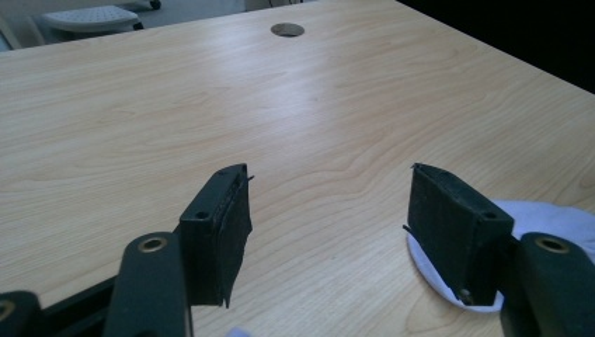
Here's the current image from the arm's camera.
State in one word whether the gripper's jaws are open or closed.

Open

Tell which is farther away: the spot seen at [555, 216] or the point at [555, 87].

The point at [555, 87].

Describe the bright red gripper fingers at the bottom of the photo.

The gripper fingers are black, not bright red.

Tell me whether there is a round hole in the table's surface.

Yes, there is a round hole near the far edge of the table.

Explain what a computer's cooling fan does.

A cooling fan moves air through the computer to carry heat away from its parts.

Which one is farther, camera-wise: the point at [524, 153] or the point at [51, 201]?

The point at [524, 153].

